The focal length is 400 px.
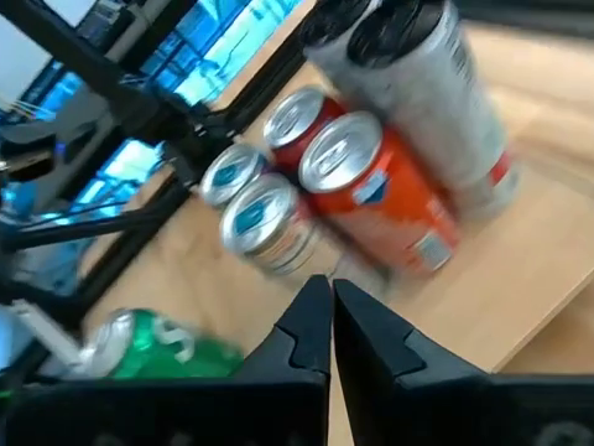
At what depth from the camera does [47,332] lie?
24.74 inches

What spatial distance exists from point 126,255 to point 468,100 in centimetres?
63.2

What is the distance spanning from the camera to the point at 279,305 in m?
0.43

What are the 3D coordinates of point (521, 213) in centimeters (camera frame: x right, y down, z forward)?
(15.7, -0.7, 27.8)

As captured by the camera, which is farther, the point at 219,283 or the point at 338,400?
the point at 219,283

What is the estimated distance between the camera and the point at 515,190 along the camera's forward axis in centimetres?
28.1

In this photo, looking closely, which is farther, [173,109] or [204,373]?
[173,109]

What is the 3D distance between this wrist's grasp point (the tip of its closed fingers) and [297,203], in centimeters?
12.6

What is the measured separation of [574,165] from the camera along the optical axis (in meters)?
0.32

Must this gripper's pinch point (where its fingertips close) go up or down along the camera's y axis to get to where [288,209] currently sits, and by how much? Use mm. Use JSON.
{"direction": "up", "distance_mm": 26}

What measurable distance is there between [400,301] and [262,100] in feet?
1.54

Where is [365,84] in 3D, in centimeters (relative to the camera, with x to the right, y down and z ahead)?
(3.7, -7.3, 21.3)

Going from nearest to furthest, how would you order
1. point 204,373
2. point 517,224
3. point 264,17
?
point 517,224, point 204,373, point 264,17

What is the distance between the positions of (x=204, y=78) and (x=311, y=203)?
3259mm

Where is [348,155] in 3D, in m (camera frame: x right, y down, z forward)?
(0.029, -0.039, 0.230)

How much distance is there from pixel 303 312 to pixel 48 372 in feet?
2.55

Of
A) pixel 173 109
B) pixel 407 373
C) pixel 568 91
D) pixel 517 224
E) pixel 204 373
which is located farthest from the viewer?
pixel 173 109

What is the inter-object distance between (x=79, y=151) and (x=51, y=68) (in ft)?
7.56

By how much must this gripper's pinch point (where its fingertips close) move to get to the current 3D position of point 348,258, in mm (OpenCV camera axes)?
(22, 5, 156)

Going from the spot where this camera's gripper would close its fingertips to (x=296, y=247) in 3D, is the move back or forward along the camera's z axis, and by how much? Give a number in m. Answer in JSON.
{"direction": "forward", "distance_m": 0.124}

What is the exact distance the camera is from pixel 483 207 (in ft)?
0.92

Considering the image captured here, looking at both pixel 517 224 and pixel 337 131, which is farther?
pixel 517 224

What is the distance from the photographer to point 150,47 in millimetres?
932

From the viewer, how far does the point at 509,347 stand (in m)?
0.24

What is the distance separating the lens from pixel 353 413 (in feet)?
0.27

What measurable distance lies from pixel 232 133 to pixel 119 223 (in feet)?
0.78

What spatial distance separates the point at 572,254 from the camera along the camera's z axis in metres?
0.25
